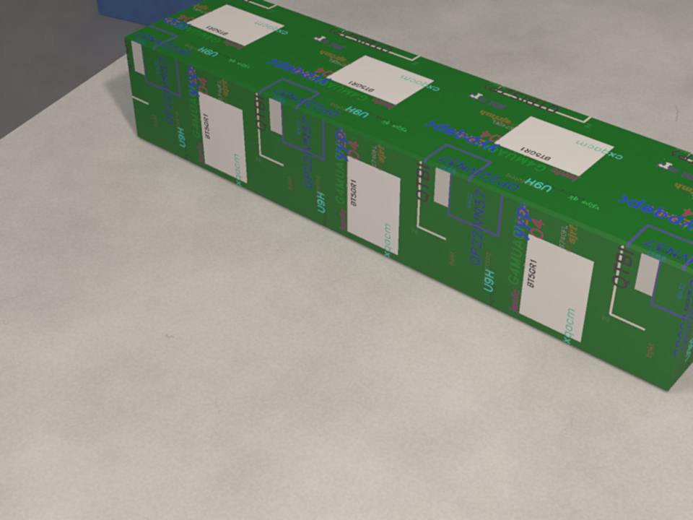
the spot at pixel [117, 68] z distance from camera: 15.4 inches.
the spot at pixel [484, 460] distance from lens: 9.6 inches.
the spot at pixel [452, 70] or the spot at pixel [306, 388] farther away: The spot at pixel [452, 70].
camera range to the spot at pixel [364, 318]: 11.1 inches.
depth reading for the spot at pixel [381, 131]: 11.2 inches.
